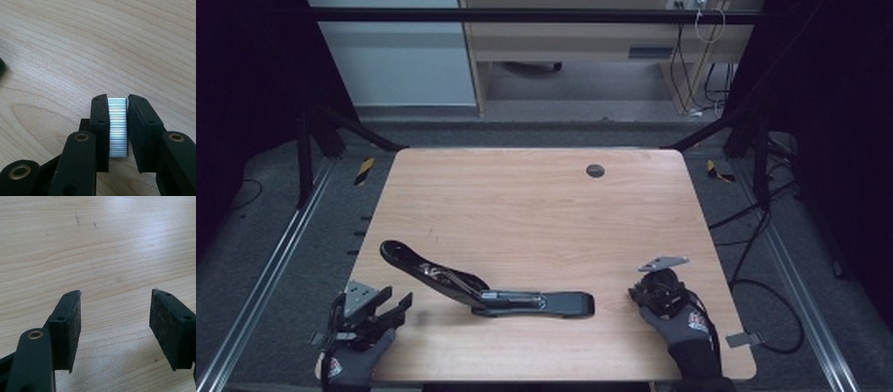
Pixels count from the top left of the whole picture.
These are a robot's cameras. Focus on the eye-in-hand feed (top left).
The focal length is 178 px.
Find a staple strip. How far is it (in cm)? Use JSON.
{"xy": [117, 126], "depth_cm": 9.3}
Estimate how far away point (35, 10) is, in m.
0.145
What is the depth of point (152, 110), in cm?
8.2
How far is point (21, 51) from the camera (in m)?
0.134
